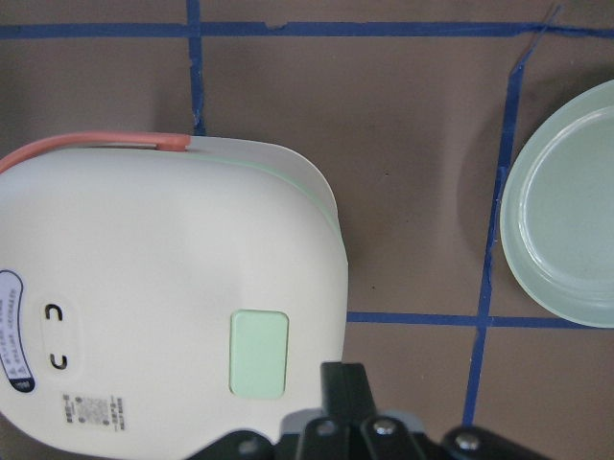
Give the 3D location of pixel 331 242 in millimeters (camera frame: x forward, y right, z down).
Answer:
(208, 10, 6)

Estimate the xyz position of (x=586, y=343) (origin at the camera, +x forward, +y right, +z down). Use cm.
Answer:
(39.8, 24.8, 10.2)

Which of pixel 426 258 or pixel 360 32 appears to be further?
pixel 426 258

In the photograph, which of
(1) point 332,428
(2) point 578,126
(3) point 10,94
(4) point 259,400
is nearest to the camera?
(1) point 332,428

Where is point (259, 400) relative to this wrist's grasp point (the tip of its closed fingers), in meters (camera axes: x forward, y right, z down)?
(0.050, -0.035, 0.023)

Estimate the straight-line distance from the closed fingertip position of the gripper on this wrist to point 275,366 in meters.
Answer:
0.05

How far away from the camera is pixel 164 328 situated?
0.20 metres

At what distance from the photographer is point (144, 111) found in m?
0.36

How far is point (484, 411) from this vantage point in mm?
424

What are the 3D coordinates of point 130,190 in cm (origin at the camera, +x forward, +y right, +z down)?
(18.9, -7.5, -1.7)

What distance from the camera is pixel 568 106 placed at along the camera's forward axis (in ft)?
1.07

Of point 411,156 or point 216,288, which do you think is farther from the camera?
point 411,156

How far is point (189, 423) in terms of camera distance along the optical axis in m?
0.21

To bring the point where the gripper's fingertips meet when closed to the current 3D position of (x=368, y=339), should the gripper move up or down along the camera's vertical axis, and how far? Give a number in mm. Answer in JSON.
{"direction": "down", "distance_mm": 43}

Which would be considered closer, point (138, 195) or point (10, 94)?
point (138, 195)

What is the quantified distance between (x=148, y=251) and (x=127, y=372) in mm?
62

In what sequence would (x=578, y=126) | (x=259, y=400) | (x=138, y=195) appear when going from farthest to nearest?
(x=578, y=126) → (x=259, y=400) → (x=138, y=195)

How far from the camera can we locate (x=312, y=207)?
0.681 ft

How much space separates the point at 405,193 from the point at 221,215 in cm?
21.5

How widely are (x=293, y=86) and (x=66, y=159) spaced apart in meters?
0.20

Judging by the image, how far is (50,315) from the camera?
201 millimetres

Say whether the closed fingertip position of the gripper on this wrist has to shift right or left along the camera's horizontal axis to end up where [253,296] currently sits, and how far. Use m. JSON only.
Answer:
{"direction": "left", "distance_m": 0.036}

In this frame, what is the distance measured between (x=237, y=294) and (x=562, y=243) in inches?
11.51

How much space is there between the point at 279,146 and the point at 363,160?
0.07 m

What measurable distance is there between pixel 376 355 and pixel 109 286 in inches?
10.95

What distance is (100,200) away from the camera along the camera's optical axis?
0.19m

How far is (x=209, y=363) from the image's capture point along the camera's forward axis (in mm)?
206
